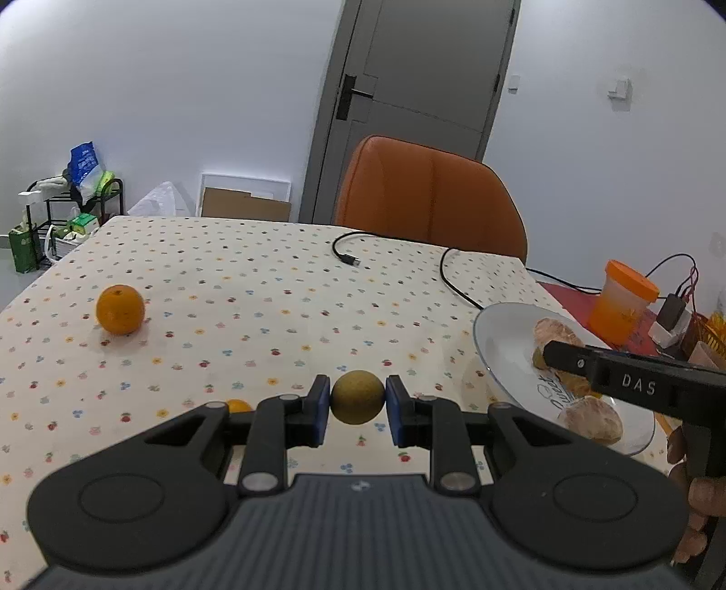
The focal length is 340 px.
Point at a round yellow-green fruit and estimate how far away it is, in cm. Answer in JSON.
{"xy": [359, 394], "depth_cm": 13.5}
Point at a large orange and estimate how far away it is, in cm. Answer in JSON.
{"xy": [119, 306], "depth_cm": 20.8}
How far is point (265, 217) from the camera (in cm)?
157.4
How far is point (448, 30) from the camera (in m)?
1.232
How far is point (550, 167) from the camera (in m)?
1.124
